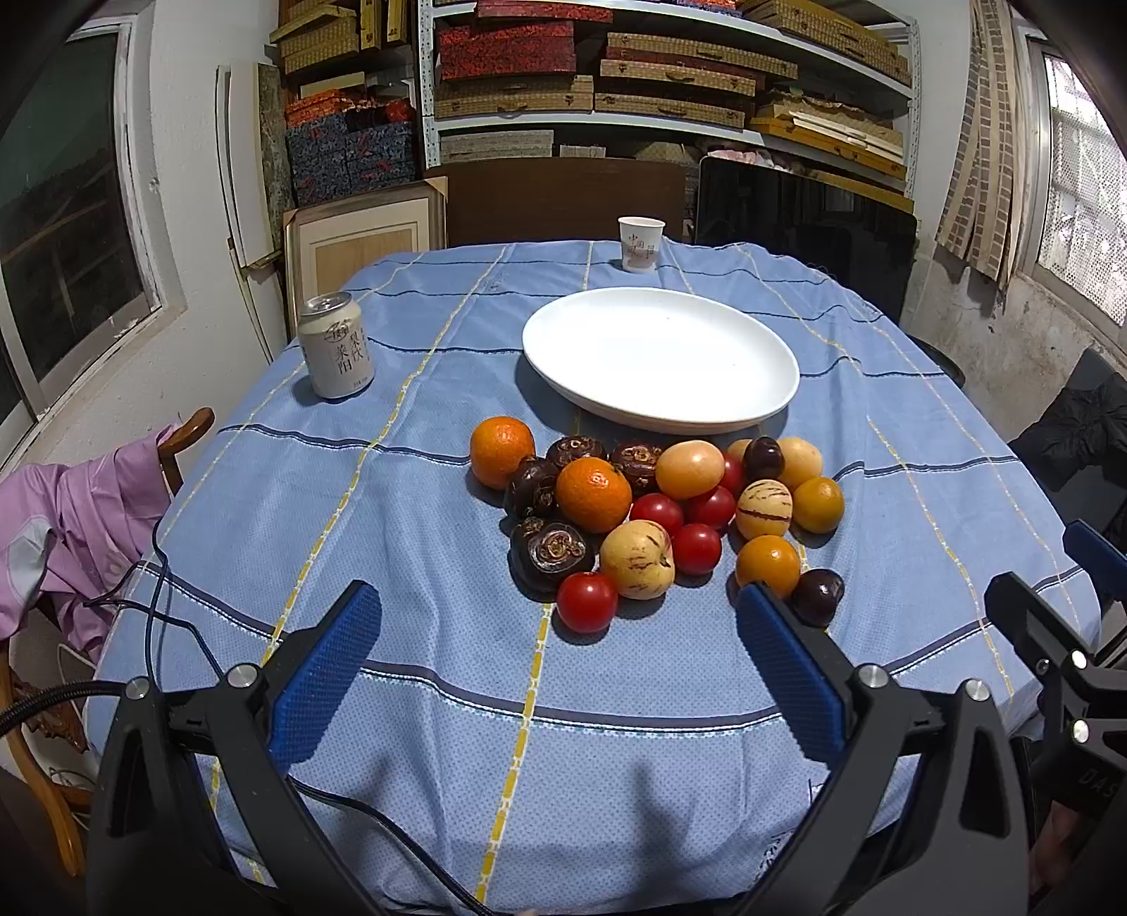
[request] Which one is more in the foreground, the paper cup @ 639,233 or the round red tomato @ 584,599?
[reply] round red tomato
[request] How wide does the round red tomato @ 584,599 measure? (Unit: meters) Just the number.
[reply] 0.029
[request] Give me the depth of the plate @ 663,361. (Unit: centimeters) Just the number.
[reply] 40.3
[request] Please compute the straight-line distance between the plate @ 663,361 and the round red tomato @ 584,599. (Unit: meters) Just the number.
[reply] 0.277
